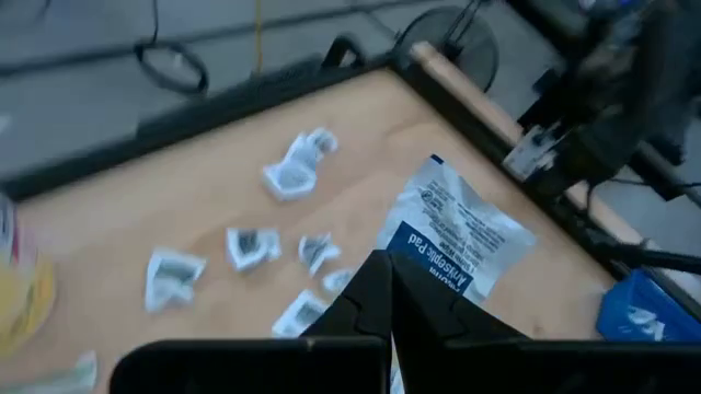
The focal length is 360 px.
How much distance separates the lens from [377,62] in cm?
64.1

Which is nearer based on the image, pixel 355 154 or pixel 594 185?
pixel 355 154

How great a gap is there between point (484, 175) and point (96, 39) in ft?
5.61

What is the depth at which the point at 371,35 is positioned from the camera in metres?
2.48

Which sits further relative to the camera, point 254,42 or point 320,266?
point 254,42

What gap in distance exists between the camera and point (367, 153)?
1.713ft

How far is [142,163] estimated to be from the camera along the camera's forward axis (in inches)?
14.73

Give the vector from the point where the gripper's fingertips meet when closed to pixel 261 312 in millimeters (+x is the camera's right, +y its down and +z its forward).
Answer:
(-98, 88, 229)

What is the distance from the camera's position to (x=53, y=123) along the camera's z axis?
4.006ft

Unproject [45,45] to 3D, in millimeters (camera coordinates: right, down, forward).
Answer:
(-1209, -609, 1380)

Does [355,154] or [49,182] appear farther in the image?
[355,154]

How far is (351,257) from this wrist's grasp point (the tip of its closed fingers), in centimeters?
30.8

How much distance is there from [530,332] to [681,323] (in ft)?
0.86

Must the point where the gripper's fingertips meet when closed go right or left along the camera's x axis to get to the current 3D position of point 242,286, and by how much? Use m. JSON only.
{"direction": "left", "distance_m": 0.118}

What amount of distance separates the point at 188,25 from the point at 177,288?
74.12 inches

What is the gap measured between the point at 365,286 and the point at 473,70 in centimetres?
203.6

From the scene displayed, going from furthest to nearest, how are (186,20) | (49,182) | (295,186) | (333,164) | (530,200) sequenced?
(186,20) > (530,200) > (333,164) > (295,186) > (49,182)

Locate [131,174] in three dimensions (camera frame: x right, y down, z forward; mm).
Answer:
(-228, -27, 363)

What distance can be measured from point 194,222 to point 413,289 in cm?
33.3

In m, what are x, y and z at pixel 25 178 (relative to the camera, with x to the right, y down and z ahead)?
(-0.285, -0.019, 0.306)

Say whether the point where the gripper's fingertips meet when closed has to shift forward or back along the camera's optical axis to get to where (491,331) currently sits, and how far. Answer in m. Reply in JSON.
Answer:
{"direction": "back", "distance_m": 0.050}

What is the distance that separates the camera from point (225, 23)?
190.9 centimetres

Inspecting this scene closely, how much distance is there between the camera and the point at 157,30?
167.7 centimetres

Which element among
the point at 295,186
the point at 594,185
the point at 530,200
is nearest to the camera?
the point at 295,186

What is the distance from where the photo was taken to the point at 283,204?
0.42m

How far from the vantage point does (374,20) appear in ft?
8.61

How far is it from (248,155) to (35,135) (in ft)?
3.95
